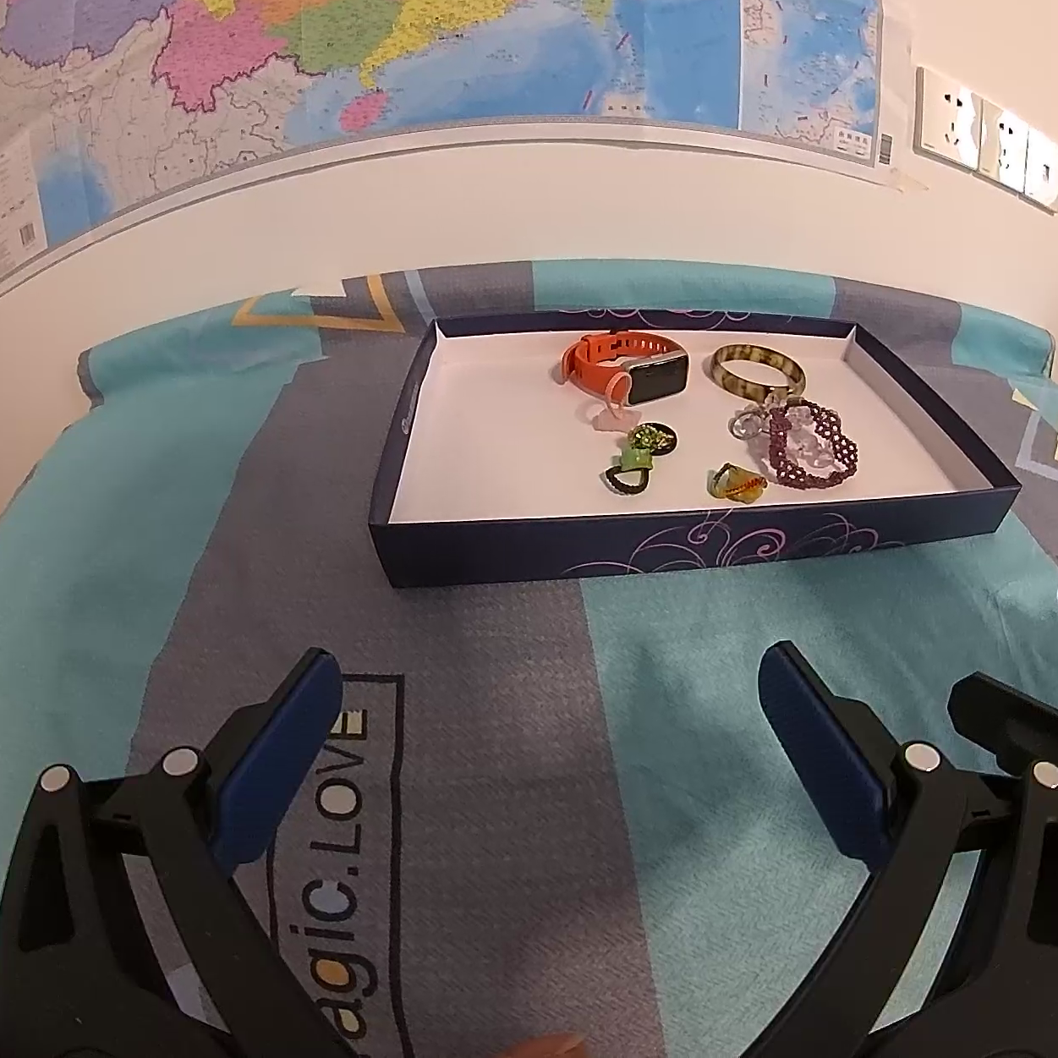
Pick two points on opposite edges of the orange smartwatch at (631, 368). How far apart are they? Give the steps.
Actual size ≈ 7.2 cm
Endpoints: (561, 368), (688, 368)
Apparent size = 688 - 561 = 127 px
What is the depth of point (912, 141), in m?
0.286
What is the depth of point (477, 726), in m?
0.147
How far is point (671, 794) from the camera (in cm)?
12.8
